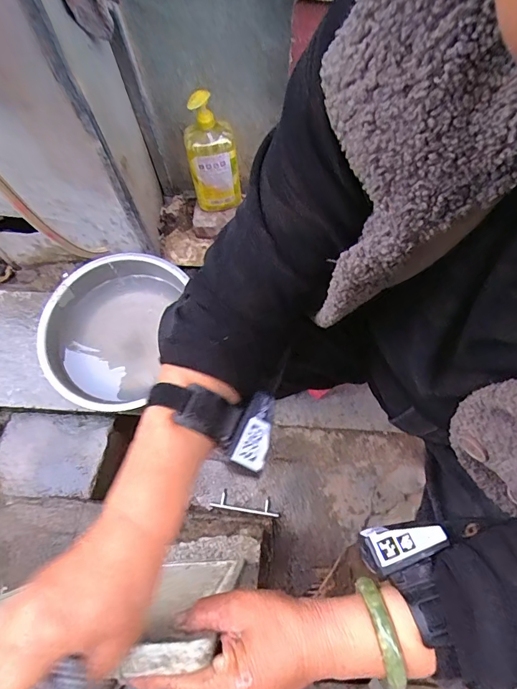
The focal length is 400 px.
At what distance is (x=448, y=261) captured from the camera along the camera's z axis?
0.782ft

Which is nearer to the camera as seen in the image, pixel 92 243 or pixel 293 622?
pixel 293 622

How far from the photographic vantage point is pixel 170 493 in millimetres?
295

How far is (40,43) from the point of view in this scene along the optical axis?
55.7cm

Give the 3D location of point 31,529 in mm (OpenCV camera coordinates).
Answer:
(-455, 371, 811)

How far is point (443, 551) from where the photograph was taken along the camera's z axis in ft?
1.072

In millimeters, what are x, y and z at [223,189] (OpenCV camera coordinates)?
(-82, -367, 956)

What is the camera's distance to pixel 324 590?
0.762 meters

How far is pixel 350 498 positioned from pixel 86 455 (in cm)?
59.1

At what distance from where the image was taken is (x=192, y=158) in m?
0.884

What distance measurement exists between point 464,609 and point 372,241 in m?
0.269

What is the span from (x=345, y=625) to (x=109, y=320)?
773 mm

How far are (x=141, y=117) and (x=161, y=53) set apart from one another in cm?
15.6

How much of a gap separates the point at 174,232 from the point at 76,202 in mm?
257

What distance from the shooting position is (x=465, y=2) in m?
0.148

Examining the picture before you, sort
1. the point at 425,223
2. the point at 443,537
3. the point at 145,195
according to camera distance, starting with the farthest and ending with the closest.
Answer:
the point at 145,195 → the point at 443,537 → the point at 425,223

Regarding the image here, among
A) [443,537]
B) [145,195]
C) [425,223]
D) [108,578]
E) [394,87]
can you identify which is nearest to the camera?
[394,87]

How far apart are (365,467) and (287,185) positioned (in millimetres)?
725

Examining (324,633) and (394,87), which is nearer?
(394,87)

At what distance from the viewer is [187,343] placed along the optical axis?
336 millimetres

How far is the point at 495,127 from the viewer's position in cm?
16.6

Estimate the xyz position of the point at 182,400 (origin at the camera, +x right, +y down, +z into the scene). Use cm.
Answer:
(-6.1, 4.5, 32.4)

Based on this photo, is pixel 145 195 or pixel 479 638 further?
pixel 145 195
